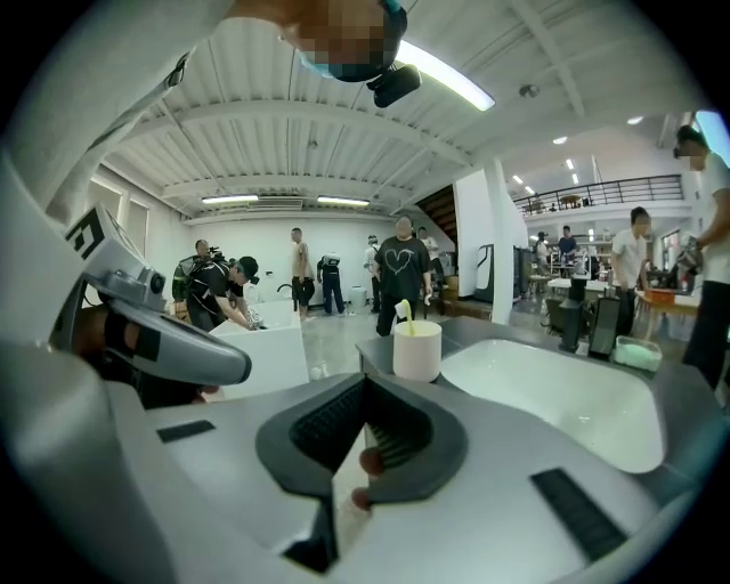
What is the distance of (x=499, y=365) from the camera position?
30.6 centimetres

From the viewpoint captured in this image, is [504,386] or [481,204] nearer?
[504,386]

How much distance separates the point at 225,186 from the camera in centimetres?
197.7

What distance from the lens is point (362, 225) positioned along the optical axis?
4.067 meters

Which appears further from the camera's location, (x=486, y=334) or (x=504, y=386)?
(x=486, y=334)

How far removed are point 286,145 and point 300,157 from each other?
0.318 m

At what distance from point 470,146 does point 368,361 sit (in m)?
3.106

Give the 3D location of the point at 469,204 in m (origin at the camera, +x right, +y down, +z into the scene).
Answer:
(1.615, -1.343, 2.316)

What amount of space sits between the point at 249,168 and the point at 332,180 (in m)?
1.353

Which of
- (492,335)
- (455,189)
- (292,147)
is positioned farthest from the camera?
(455,189)

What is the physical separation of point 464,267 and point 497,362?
2.490 m

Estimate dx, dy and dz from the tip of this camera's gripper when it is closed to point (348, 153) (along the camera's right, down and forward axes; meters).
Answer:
(-0.253, -1.989, 1.952)

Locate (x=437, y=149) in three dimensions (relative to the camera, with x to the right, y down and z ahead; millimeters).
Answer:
(957, -1898, 1856)

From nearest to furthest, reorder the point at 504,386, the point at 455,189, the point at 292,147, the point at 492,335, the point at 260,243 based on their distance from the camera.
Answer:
the point at 504,386 → the point at 492,335 → the point at 292,147 → the point at 455,189 → the point at 260,243

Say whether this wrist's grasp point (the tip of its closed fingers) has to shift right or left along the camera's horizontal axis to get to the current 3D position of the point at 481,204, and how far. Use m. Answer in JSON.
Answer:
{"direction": "right", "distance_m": 1.891}

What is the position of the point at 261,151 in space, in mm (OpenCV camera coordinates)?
(-1323, -1751, 1617)

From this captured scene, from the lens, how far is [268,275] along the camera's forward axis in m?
3.423

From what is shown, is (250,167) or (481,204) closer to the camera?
(250,167)

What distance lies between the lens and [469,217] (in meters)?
2.334

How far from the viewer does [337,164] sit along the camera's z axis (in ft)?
7.452

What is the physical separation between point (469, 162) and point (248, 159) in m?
3.135

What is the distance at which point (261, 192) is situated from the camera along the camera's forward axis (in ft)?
8.190

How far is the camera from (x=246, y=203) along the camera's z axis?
2584 mm

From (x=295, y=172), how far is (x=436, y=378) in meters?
3.030

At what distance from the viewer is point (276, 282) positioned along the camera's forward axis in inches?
137.65

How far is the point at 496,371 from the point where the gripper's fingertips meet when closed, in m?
0.354

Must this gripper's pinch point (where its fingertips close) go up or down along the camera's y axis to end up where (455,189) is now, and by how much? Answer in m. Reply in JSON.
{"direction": "up", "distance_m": 1.637}
